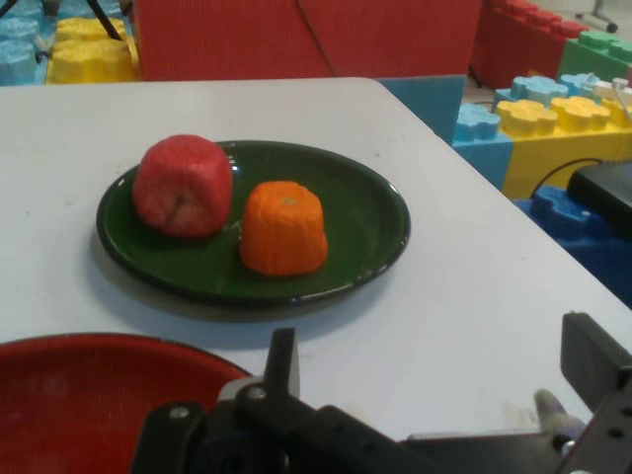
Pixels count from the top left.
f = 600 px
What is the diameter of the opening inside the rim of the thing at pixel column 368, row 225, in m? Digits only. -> 0.209
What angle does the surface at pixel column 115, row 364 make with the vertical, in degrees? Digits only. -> 36
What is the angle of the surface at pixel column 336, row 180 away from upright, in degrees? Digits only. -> 45
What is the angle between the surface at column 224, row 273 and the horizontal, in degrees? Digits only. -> 2
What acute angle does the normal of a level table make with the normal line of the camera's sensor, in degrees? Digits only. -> 57
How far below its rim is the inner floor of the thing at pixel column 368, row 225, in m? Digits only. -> 0.030
